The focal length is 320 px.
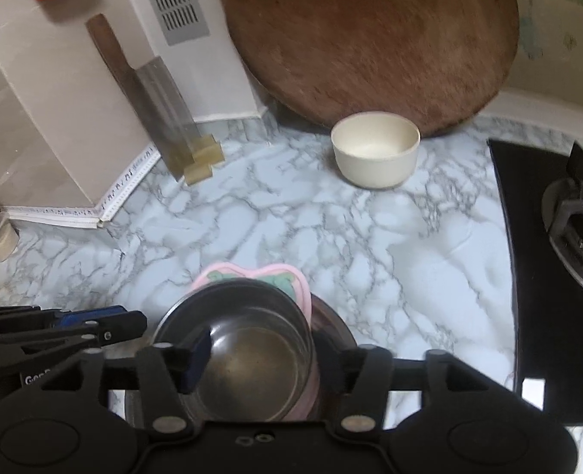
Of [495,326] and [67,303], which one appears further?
[67,303]

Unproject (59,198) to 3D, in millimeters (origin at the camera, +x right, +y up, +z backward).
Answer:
(-349, 65, -390)

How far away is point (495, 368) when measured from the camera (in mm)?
222

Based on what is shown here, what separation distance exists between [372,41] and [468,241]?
26.7cm

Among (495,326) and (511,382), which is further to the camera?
(495,326)

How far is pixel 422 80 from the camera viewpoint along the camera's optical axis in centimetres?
36.6

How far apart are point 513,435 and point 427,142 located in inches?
18.41

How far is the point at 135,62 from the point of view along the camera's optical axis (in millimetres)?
391

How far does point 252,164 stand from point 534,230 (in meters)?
0.41

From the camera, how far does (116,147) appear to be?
39.6 cm

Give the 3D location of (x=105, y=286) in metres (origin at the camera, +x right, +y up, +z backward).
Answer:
(-0.250, -0.065, -0.377)

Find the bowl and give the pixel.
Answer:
(255, 343)

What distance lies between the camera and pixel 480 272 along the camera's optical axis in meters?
0.29

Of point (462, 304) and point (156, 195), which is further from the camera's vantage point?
point (156, 195)

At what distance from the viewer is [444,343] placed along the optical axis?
0.25m

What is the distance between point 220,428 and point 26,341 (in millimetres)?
115

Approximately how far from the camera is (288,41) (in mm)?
368

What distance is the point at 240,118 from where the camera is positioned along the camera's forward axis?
48.8 centimetres
